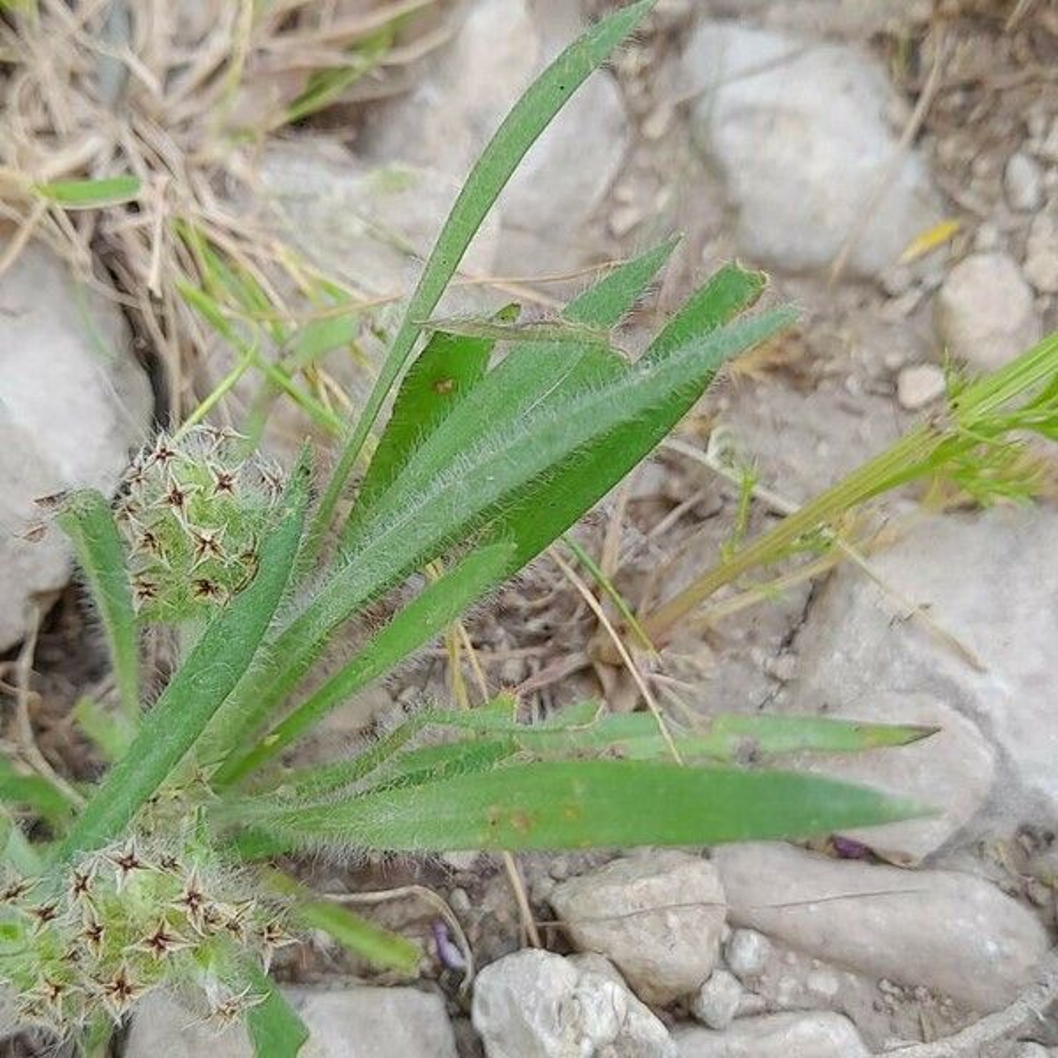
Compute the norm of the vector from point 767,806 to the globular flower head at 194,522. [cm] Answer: Roughly 6.8 cm
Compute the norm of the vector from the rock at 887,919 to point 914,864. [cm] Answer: Roughly 0.9 cm
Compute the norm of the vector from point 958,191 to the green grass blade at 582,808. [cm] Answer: Roughly 13.5 cm
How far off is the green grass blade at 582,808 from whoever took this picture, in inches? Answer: Roughly 7.8 in
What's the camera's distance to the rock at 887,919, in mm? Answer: Roughly 243 mm
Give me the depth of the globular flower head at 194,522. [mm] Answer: Roughly 213 mm
